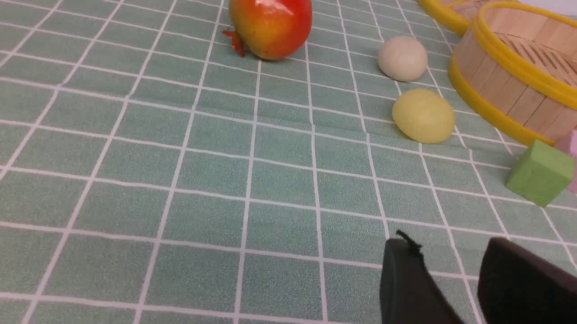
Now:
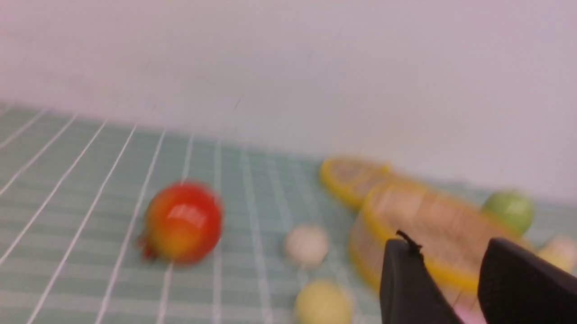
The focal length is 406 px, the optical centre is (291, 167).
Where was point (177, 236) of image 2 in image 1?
[270, 25]
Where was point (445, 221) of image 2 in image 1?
[571, 45]
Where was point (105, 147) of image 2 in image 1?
out of view
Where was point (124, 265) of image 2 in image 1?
[214, 56]
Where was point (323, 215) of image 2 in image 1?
[422, 33]
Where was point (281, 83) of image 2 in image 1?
out of view
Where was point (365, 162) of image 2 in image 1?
out of view
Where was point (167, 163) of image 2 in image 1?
out of view
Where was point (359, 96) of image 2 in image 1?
out of view
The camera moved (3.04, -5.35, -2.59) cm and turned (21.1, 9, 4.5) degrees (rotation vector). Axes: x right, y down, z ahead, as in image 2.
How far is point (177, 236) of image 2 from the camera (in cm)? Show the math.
In image 1: (270, 25)
Lens distortion: small
Corrected for the turn = (270, 25) rotated by (-21.1, -9, -4.5) degrees = (202, 183)
Disparity in y = 183 − 236 = -53 px
Pixels from centre = 183 − 167 = 16 px
Depth = (focal length × move down − pixels from centre × move ahead) / disparity = (406 × (-5.35) − 16 × (-2.59)) / (-53) = (-2172.1 − (-41.44)) / (-53) = -2130.66 / (-53) = 40.2 cm
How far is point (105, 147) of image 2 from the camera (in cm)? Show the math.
In image 1: out of view, so can't triangulate
Estimated depth ≈ 66.5 cm
